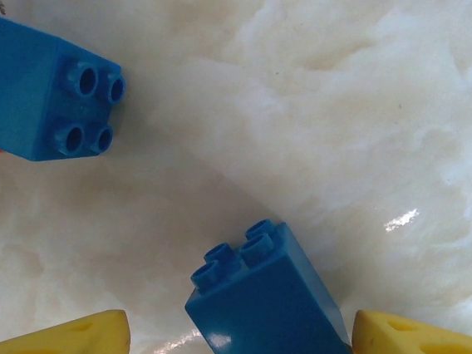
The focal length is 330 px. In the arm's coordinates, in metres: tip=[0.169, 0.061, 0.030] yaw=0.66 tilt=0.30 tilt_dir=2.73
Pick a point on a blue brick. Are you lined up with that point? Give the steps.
Blue brick: at (272, 333)
Spot straight below the gripper: (241, 326)
Error right in the picture ~ 0.009 m
Error up in the picture ~ 0.002 m
Picture right, in the arm's axes = (cos(yaw), sin(yaw)) = (cos(0.66), sin(0.66)) = (0.790, 0.613)
Picture up, in the arm's axes = (-sin(yaw), cos(yaw)) = (-0.613, 0.790)
Move = error right * picture right + error up * picture up = 0.009 * (0.790, 0.613) + 0.002 * (-0.613, 0.790) = (0.006, 0.007) m
Target = tip + move = (0.169, 0.061) + (0.006, 0.007) = (0.175, 0.068) m
Length of the move = sqrt(0.006**2 + 0.007**2) = 0.009 m
Lined up (within 0.02 m)? 0.009 < 0.02, so yes
